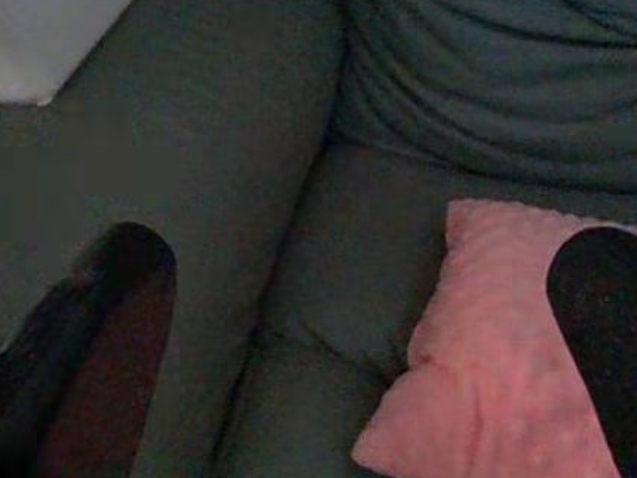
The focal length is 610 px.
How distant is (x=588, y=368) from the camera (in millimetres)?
90

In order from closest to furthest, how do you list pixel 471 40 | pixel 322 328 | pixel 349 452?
1. pixel 349 452
2. pixel 322 328
3. pixel 471 40

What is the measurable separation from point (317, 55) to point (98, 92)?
0.212 meters

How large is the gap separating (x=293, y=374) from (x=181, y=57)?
9.51 inches

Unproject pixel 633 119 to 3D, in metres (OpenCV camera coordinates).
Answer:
(0.289, -0.110, 0.538)

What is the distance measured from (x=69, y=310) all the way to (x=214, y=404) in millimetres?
301

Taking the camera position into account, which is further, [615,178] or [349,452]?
[615,178]

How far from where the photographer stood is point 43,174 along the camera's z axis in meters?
0.341

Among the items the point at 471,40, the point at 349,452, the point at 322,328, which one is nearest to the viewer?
the point at 349,452

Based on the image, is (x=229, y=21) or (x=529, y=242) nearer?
(x=529, y=242)

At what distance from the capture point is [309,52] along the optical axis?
1.718 ft

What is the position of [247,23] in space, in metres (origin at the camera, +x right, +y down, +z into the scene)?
(-0.059, -0.179, 0.489)

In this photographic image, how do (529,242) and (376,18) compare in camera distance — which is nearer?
(529,242)

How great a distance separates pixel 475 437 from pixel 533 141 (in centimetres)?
32.4

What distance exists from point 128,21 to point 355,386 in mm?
319

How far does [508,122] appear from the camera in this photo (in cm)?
54.8

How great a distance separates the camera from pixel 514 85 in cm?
53.5

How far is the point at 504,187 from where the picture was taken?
1.847ft

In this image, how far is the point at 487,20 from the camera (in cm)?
51.9

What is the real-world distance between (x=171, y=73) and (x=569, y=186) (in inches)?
14.97

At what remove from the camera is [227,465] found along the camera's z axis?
35.7 centimetres

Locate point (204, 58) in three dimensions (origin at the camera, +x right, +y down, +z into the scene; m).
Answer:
(-0.085, -0.135, 0.442)

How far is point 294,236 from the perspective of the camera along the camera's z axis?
1.676ft
